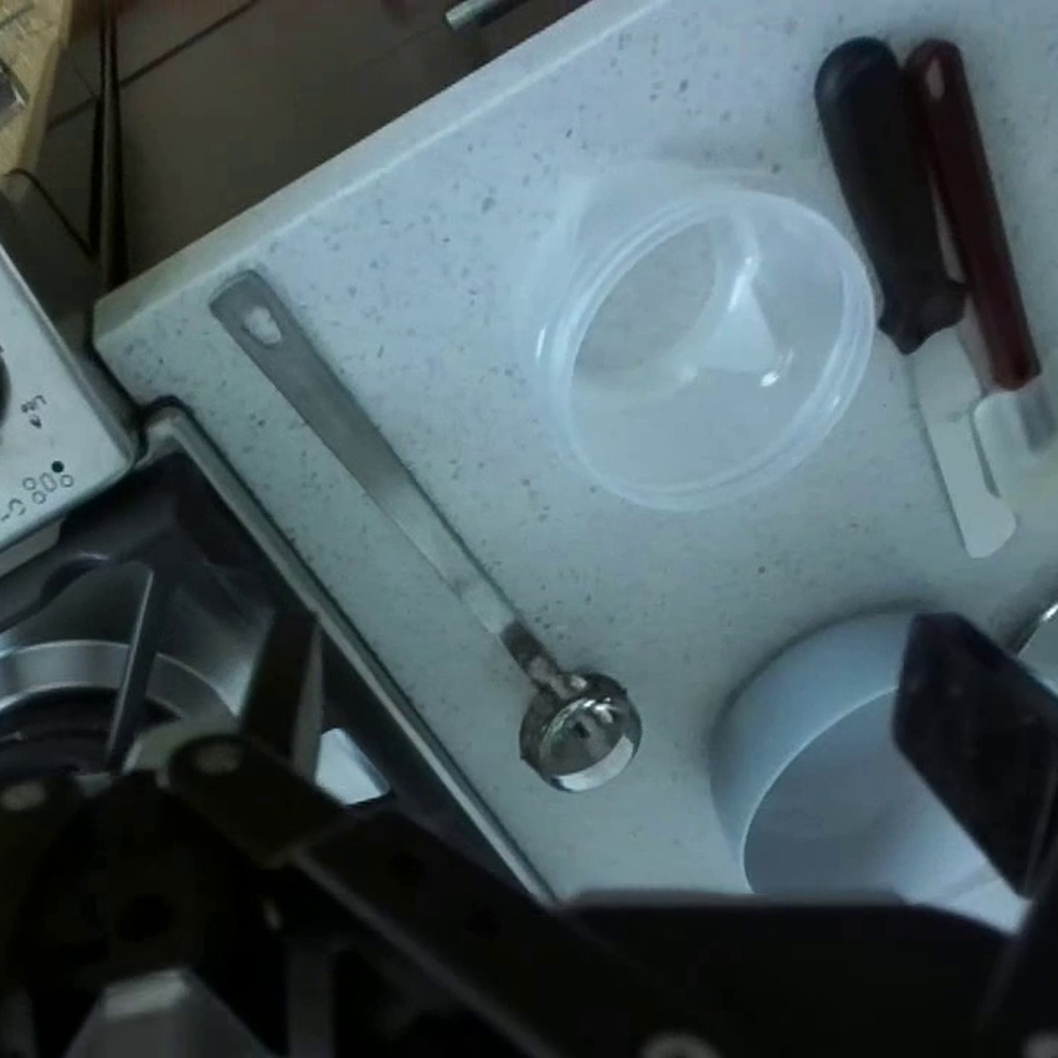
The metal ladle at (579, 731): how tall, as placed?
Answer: 4.6 cm
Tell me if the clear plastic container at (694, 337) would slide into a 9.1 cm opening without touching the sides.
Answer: No
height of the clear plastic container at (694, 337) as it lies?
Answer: 7.7 cm
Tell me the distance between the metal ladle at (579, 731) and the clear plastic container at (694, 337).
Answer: 18.6 cm
